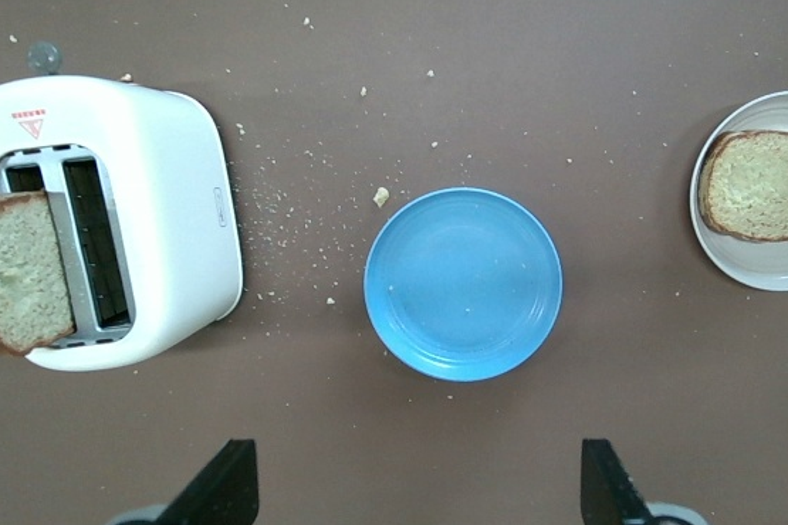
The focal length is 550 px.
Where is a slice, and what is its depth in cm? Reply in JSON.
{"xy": [771, 183], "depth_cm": 54.1}
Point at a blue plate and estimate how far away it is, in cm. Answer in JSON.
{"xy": [462, 280], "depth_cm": 56.9}
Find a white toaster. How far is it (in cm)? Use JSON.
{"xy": [125, 158], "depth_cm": 39.7}
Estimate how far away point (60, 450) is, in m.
0.599
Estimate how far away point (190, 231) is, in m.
0.456
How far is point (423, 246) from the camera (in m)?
0.561
